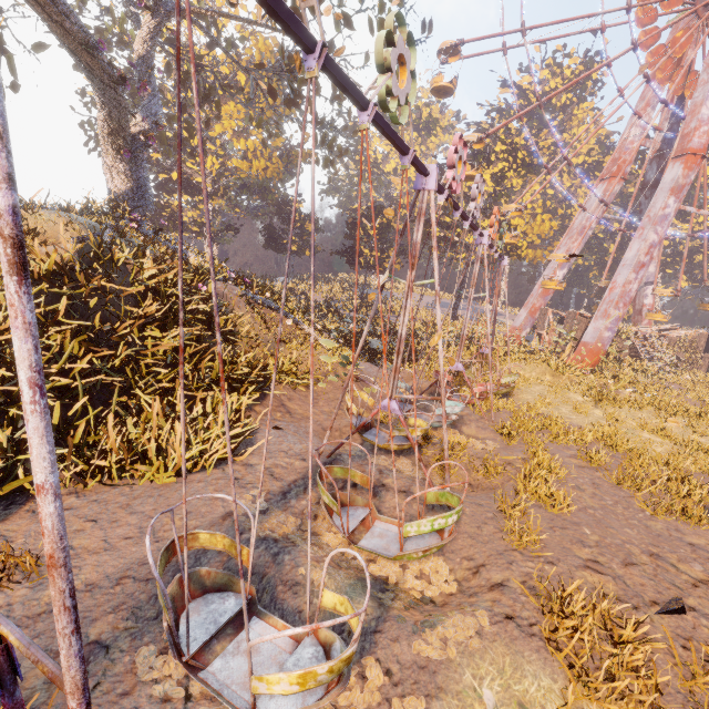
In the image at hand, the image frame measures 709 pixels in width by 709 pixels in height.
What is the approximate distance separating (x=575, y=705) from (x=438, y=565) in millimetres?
2313

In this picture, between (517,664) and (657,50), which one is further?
(657,50)

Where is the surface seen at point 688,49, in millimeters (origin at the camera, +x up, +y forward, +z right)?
(23151, 26891, 25336)

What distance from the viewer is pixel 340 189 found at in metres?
71.4

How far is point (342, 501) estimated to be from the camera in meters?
6.27

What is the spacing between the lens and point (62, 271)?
25.2 ft

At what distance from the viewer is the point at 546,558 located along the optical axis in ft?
19.1

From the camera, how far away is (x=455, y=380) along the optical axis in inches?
680

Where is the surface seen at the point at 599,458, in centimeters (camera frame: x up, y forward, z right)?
(-284, 971, 672)

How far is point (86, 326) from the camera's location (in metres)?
7.94

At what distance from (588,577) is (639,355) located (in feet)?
98.9

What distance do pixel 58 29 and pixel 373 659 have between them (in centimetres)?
1655

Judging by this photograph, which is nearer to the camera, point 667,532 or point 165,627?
point 165,627

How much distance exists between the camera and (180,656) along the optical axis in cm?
349

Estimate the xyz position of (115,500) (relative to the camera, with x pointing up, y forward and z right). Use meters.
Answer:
(-2.40, 5.85, -3.94)

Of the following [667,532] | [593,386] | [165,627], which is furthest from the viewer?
[593,386]

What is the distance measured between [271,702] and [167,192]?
1889 inches

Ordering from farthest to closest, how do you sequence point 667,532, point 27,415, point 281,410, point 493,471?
point 281,410 > point 493,471 > point 667,532 > point 27,415

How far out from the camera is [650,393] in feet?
57.0

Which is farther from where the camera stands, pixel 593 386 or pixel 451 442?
pixel 593 386

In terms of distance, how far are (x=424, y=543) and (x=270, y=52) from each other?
48003mm

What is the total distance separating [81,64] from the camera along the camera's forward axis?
11.1 metres

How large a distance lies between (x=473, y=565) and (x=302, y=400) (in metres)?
7.58
